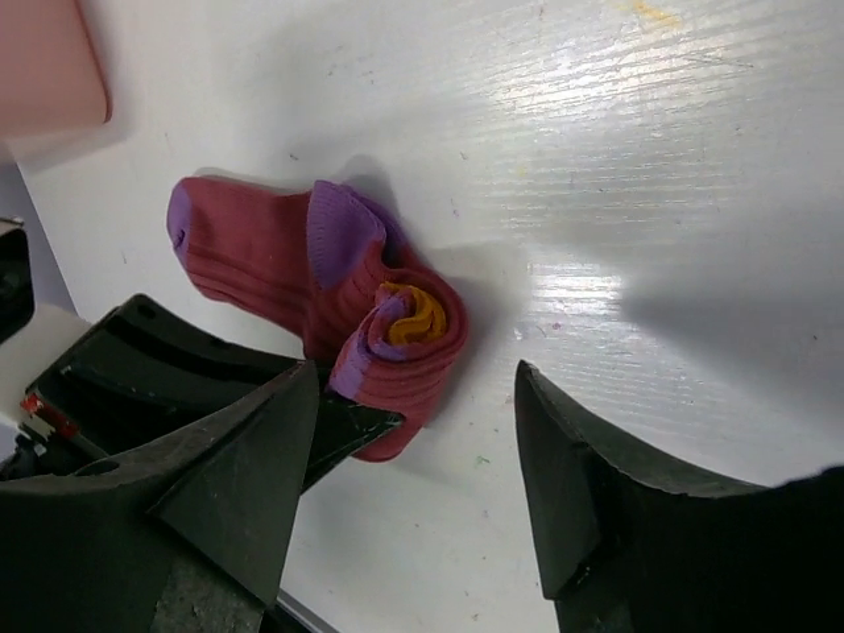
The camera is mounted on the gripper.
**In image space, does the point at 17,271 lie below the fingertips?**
no

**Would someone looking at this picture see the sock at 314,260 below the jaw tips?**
no

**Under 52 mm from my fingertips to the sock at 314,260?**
no

